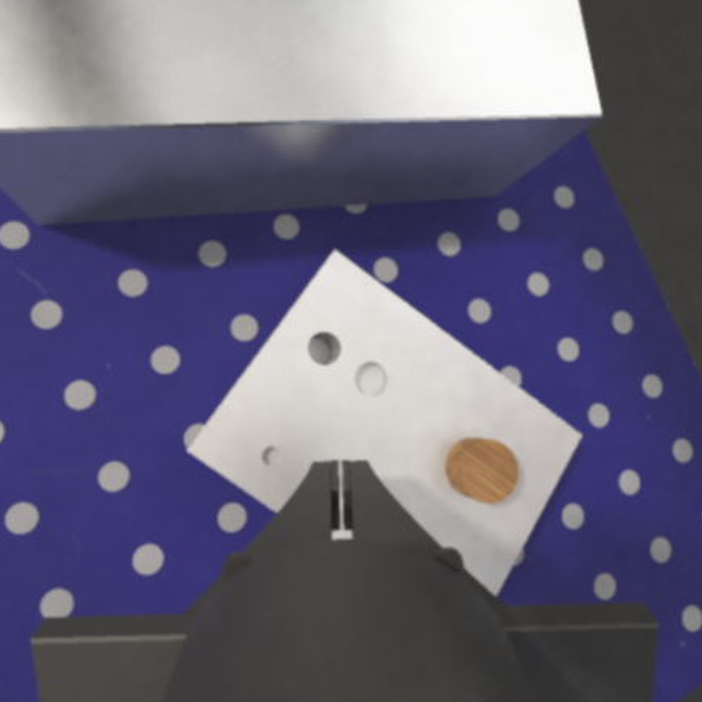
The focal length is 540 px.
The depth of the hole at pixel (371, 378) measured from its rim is 6 mm.
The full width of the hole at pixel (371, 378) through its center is 13 mm.
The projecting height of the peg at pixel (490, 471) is 14 mm.
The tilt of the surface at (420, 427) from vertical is 90 deg.
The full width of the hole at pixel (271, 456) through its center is 7 mm.
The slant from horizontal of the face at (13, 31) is 0 deg.
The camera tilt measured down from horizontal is 75 deg.
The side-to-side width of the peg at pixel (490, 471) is 23 mm.
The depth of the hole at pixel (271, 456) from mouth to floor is 4 mm.
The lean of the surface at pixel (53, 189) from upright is 0 deg.
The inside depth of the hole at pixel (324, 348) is 22 mm.
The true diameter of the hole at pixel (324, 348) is 13 mm.
